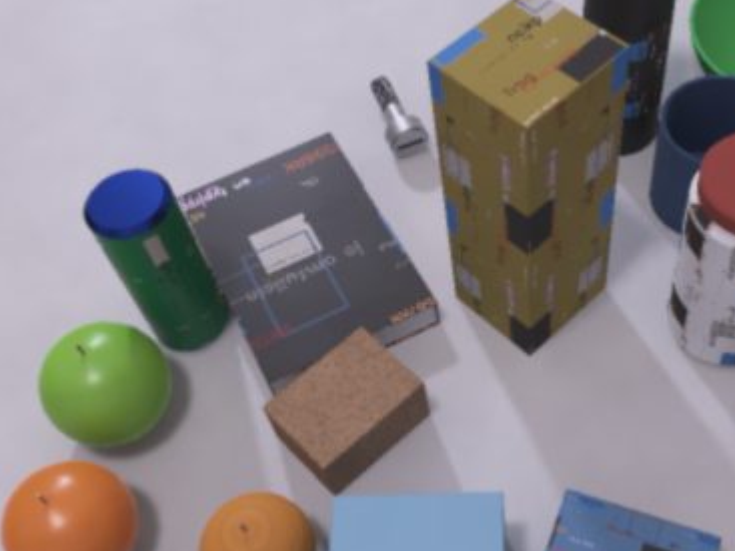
### The book at (307, 259) — depth?
693 mm.

### Is the surface at (319, 471) farther from the camera than the surface at (421, 129), or is it the other way around?
The surface at (421, 129).

### Which of these is closer to the viewer: the surface at (219, 317) or the surface at (445, 531)?
The surface at (445, 531).

### Which of the two, the surface at (643, 361) or the surface at (505, 157), is further from the camera?
The surface at (643, 361).

### Estimate depth: the surface at (533, 211).
533 mm.

